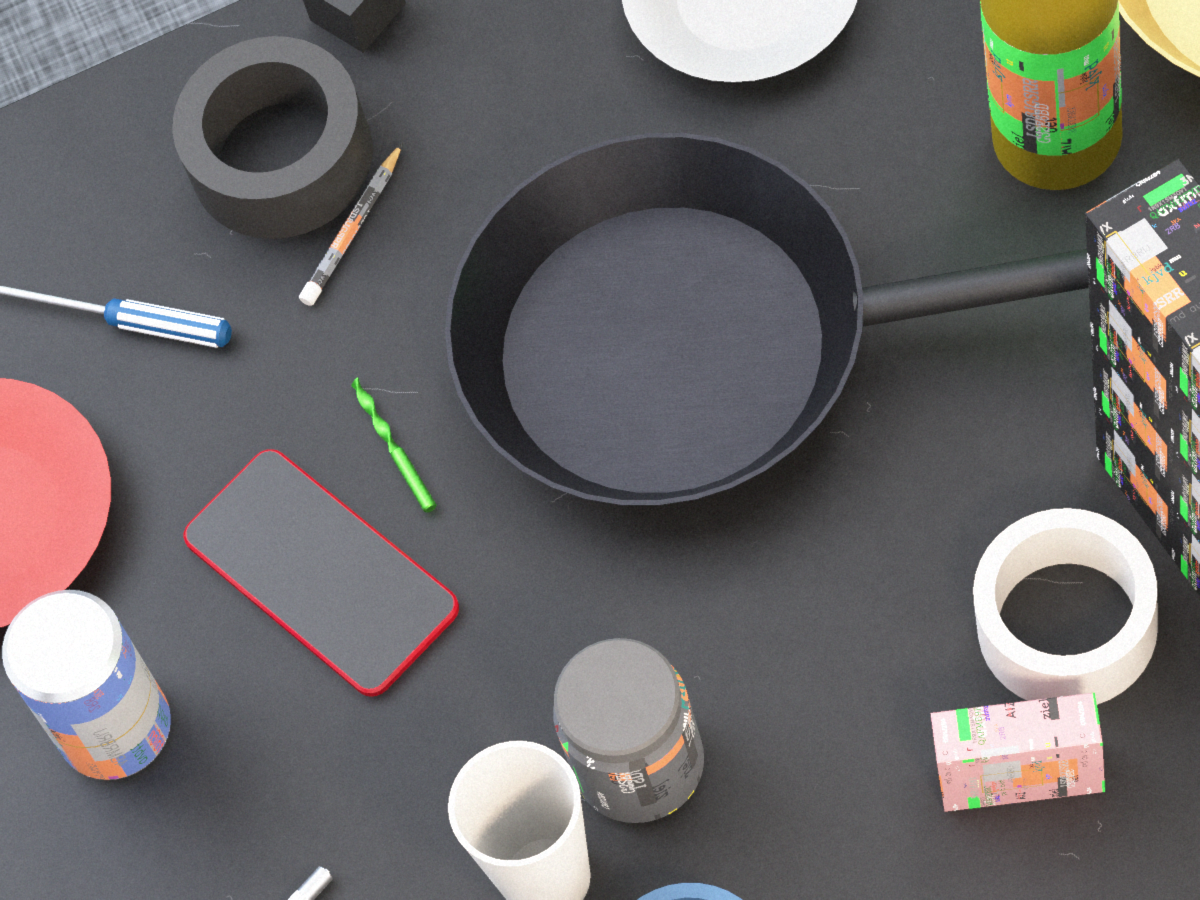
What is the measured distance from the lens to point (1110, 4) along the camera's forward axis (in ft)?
7.063

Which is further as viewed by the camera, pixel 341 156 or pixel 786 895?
pixel 341 156

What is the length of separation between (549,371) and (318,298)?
0.151m

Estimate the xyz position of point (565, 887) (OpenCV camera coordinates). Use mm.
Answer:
(-18, 233, 2099)

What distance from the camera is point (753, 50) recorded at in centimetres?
236.0

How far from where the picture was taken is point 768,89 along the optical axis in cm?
235.3

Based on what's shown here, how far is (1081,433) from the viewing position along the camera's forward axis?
2.226 m

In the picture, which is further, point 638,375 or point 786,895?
point 638,375

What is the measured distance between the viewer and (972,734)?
2.077 metres

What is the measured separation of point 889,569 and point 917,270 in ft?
0.624

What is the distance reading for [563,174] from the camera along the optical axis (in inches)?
90.58

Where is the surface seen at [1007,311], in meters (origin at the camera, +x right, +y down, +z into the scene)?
(0.234, -0.080, 2.266)

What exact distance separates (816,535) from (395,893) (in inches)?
12.22

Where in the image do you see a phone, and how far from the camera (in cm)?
(321, 572), 224.3 cm

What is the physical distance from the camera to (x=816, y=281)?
2.279 metres

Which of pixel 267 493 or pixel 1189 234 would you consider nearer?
pixel 1189 234

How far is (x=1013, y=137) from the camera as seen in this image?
2261mm

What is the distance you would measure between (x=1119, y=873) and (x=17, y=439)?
2.265 ft
